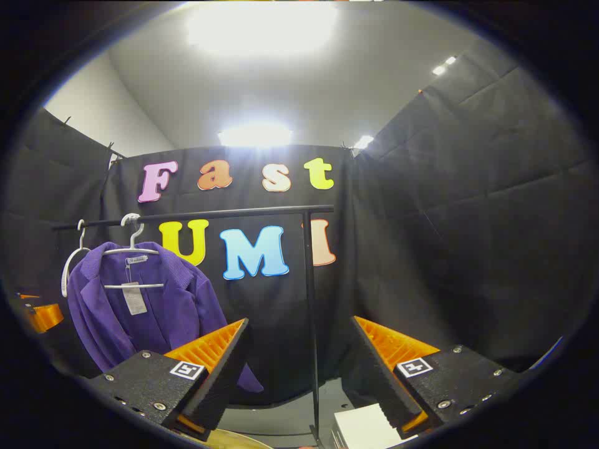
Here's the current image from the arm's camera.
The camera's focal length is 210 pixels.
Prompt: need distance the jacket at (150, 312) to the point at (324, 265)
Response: It's about 99.6 centimeters.

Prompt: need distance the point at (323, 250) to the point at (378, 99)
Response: It's about 296.5 centimeters.

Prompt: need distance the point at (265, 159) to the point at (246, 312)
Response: It's about 119.5 centimeters.

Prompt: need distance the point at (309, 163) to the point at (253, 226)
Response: It's about 69.6 centimeters.

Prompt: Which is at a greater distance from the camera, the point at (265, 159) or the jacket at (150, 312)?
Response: The point at (265, 159) is farther.

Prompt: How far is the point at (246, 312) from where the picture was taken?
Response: Around 103.6 centimeters.

